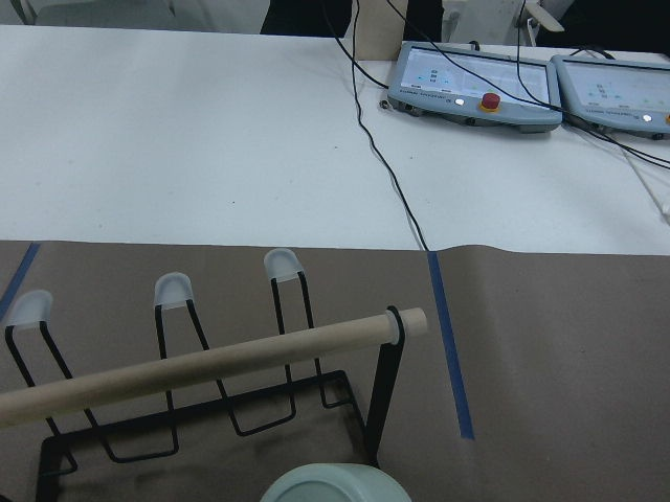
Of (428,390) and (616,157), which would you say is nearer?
(428,390)

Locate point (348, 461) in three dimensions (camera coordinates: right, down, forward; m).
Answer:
(0.009, 0.154, 0.360)

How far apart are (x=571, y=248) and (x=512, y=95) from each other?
33.3 cm

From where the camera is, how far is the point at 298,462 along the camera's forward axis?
0.358 metres

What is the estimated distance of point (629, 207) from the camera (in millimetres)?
734

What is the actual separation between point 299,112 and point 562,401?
2.100ft

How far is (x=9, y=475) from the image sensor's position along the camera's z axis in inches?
13.36

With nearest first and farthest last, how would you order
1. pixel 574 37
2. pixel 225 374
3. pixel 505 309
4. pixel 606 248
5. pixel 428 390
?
pixel 225 374, pixel 428 390, pixel 505 309, pixel 606 248, pixel 574 37

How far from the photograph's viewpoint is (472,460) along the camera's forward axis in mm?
368

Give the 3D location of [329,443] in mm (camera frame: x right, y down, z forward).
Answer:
(-5, 144, 369)

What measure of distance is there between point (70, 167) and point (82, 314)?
1.260 ft

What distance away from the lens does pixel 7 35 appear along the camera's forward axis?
1006mm

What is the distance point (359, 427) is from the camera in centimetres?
38.0

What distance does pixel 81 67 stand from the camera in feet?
3.041

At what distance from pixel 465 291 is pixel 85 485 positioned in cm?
35.5

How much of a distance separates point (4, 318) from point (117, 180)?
1.088 feet

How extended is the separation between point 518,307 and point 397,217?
26.5 centimetres

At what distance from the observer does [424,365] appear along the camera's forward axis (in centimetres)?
42.0

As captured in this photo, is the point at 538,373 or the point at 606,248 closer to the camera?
the point at 538,373

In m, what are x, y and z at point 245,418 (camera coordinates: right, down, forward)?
(-0.070, 0.129, 0.379)

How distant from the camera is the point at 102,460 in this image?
35.3 cm

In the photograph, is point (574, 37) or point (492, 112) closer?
point (492, 112)

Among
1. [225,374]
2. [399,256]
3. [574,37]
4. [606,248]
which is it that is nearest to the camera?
[225,374]
